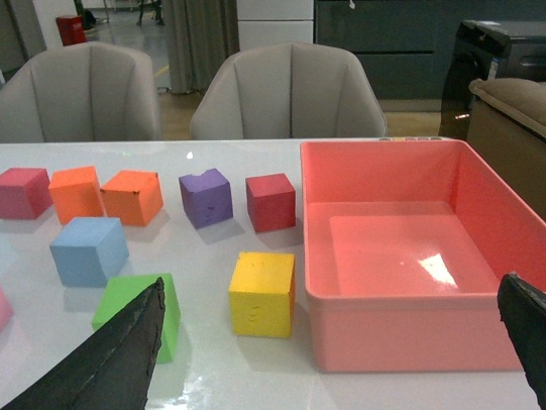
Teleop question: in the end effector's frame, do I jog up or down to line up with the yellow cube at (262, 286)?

You'd move down.

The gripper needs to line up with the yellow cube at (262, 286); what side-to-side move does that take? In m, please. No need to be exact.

Maybe 0.03m left.

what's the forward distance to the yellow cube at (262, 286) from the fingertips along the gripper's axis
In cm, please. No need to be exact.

Estimated 22cm.

